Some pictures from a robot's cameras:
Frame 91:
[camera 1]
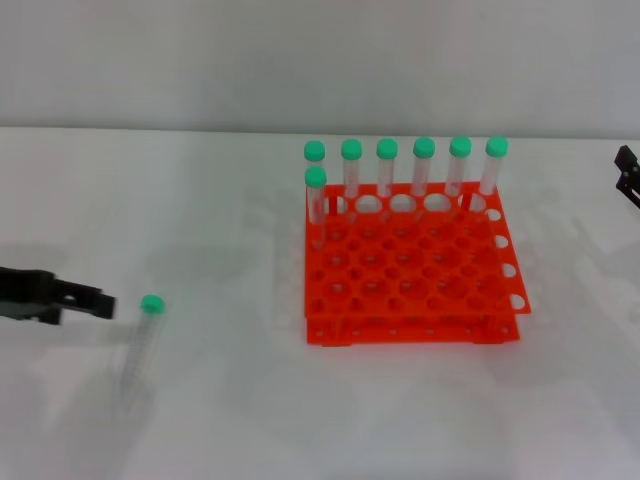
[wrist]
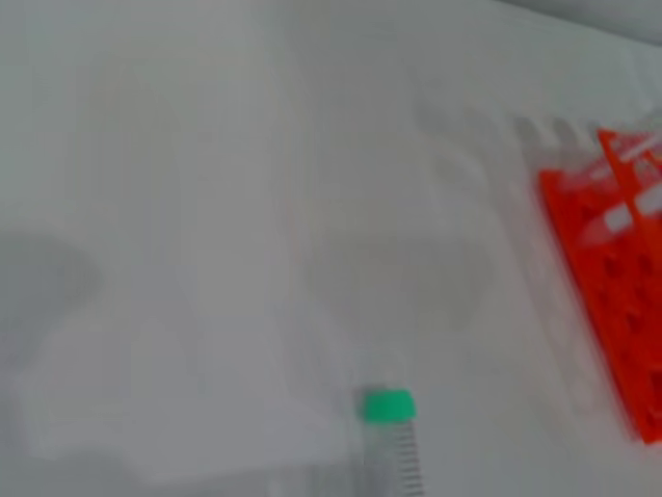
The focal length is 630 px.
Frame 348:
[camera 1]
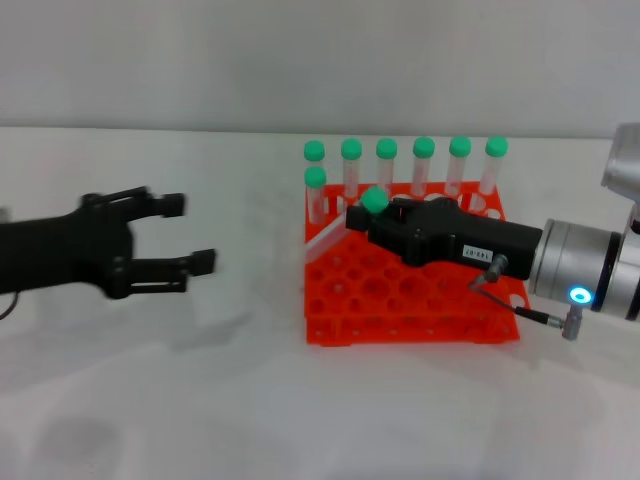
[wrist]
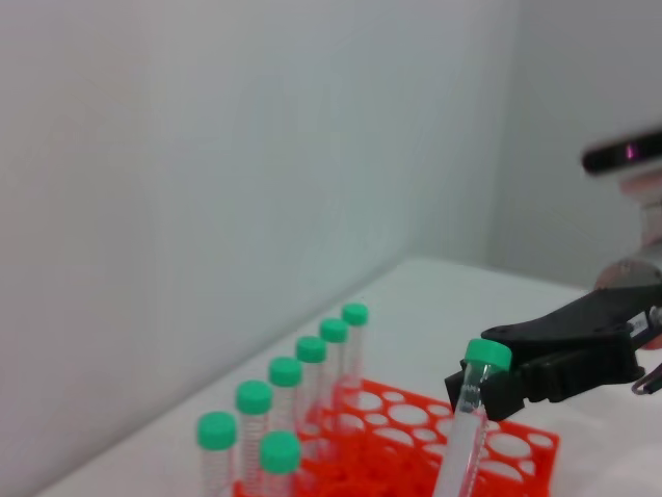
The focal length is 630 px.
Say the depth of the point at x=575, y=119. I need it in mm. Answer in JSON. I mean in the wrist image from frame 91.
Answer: {"result_mm": 446}
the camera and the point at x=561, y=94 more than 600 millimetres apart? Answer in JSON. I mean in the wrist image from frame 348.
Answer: {"result": true}
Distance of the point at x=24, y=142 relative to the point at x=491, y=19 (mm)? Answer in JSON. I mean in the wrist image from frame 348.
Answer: {"result_mm": 767}
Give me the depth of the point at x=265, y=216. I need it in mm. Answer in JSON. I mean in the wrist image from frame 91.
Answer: {"result_mm": 288}
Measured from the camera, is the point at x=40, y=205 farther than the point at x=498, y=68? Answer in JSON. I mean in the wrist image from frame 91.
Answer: {"result": false}
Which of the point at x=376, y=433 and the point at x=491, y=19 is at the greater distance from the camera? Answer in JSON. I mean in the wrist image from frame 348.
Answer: {"result": "point at x=491, y=19"}
